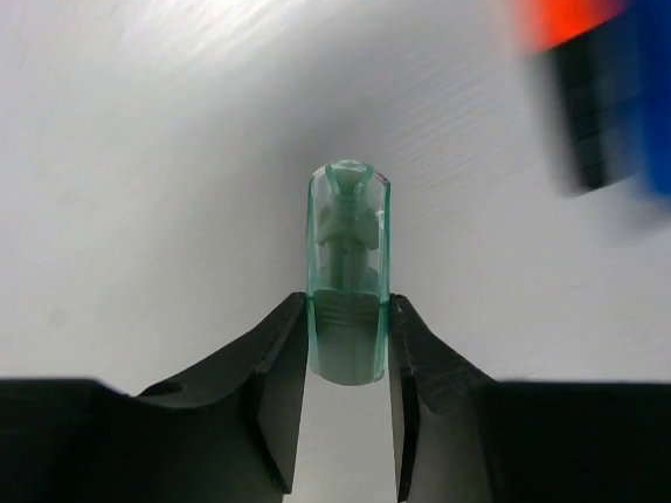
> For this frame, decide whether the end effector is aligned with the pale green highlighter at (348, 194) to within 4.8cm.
yep
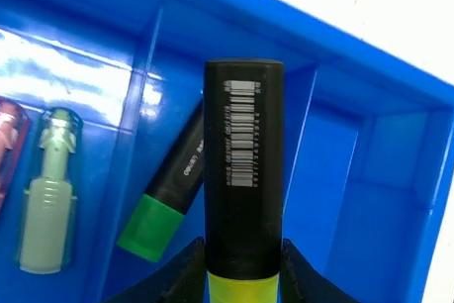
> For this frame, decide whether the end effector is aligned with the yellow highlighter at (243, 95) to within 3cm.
nope
